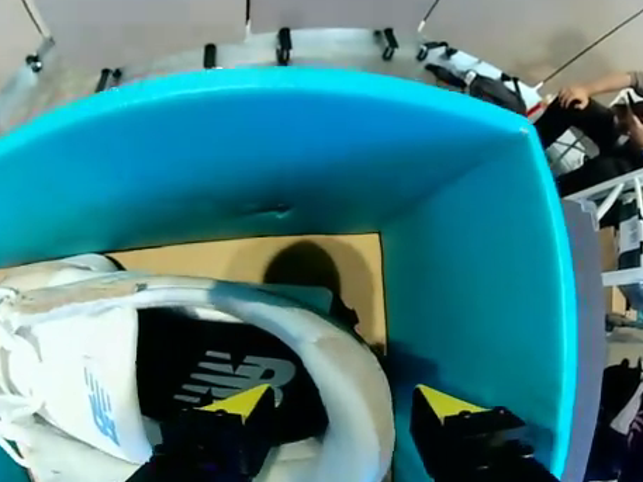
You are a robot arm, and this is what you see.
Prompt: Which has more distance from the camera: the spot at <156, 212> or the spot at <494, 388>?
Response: the spot at <156, 212>

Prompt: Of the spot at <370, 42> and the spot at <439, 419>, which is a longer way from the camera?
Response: the spot at <370, 42>

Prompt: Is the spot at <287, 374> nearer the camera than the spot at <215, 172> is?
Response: no

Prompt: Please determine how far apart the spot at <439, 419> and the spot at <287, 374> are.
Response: 0.079m

